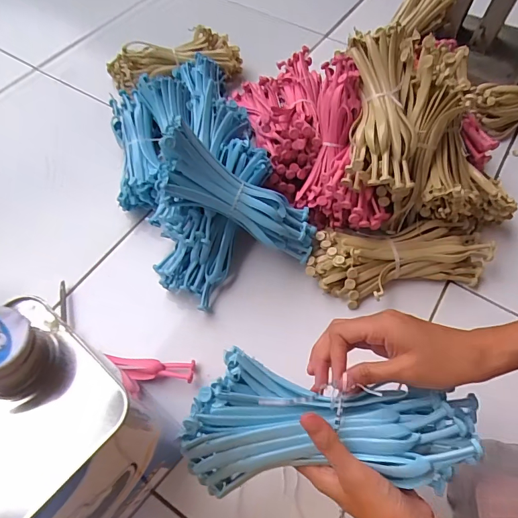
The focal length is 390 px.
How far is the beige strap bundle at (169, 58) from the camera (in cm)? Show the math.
Endpoints: (107, 65), (239, 50)
Actual size ≈ 23.7 cm
Size in pixels = √((239 - 107)² + (65 - 50)²) = 133 px
Depth = focal length × actual size / size in pixels = 390 × 23.7 / 133 = 69.5 cm
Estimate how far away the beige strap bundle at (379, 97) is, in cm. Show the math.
Endpoints: (392, 24), (390, 191)
Actual size ≈ 20.0 cm
Size in pixels = √((392 - 390)² + (191 - 24)²) = 167 px
Depth = focal length × actual size / size in pixels = 390 × 20.0 / 167 = 46.7 cm
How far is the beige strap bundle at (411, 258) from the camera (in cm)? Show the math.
Endpoints: (305, 269), (494, 254)
Actual size ≈ 24.5 cm
Size in pixels = √((494 - 305)² + (269 - 254)²) = 190 px
Depth = focal length × actual size / size in pixels = 390 × 24.5 / 190 = 50.3 cm
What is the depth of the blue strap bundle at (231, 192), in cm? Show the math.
Endpoints: (159, 142), (311, 252)
Actual size ≈ 22.5 cm
Size in pixels = √((311 - 159)² + (252 - 142)²) = 188 px
Depth = focal length × actual size / size in pixels = 390 × 22.5 / 188 = 46.7 cm
